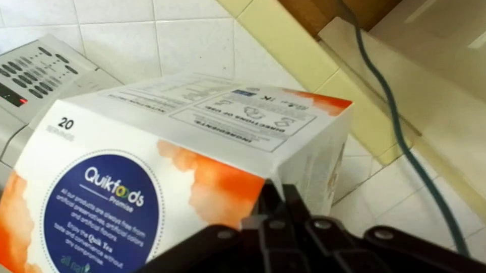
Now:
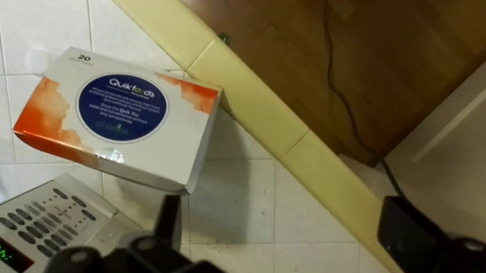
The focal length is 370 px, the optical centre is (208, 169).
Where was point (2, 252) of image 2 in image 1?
[1, 92]
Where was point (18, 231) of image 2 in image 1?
[12, 78]
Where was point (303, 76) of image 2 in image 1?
out of view
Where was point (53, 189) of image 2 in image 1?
[38, 48]
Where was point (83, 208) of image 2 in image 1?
[66, 64]
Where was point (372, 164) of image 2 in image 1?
[370, 26]
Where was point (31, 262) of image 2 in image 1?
[25, 100]
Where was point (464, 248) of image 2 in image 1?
on the gripper
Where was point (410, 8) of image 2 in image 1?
out of view
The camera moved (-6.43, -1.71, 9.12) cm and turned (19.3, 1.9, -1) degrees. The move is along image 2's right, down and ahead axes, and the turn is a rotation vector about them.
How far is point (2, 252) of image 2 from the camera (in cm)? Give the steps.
In image 1: (1, 92)
Lens distortion: small
Corrected for the turn = (1, 92) rotated by (-19.3, -1.9, 1) degrees = (-12, 214)
Disparity in y = 214 − 252 = -38 px
Pixels from centre = 214 − 169 = 45 px
Depth = (focal length × move down − pixels from centre × move ahead) / disparity = (370 × (-1.71) − 45 × 9.12) / (-38) = (-632.7 − 410.4) / (-38) = -1043.1 / (-38) = 27.4 cm
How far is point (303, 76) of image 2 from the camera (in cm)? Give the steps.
In image 1: out of view, so can't triangulate
Estimated depth ≈ 132.9 cm
